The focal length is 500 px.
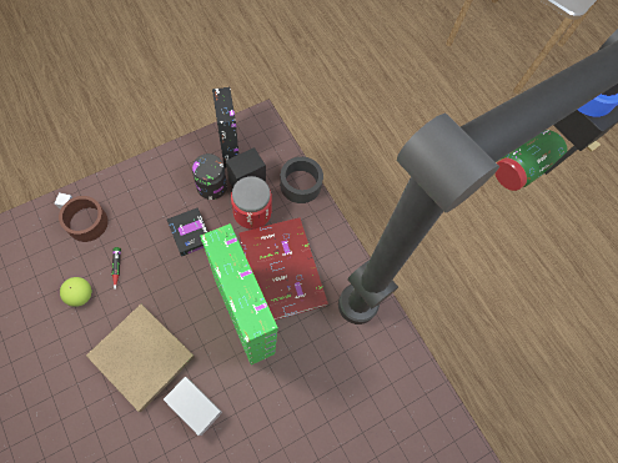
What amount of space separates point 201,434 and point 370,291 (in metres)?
0.43

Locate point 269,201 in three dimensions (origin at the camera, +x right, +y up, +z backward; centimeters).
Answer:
(-8.7, 6.4, -107.2)

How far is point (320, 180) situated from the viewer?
114.4 centimetres

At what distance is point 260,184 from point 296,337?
13.19 inches

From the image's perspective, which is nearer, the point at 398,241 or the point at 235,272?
the point at 398,241

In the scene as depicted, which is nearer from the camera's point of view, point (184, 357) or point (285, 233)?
point (184, 357)

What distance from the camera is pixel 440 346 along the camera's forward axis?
1833 millimetres

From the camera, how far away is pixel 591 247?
2.03m

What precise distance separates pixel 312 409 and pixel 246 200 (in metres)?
0.45

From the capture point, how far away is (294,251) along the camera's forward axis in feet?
3.62

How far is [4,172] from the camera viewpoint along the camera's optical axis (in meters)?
1.95

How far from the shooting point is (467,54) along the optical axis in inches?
93.03

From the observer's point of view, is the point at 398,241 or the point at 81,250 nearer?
the point at 398,241

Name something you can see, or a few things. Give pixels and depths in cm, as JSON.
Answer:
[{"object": "jar", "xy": [531, 160], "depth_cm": 96.1}, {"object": "box", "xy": [226, 122], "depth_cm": 102.5}]

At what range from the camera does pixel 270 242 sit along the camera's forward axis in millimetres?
1107

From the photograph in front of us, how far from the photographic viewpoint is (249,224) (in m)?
1.10

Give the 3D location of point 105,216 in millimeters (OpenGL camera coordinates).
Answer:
(-455, 33, -1099)

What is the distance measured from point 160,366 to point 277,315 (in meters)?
0.26
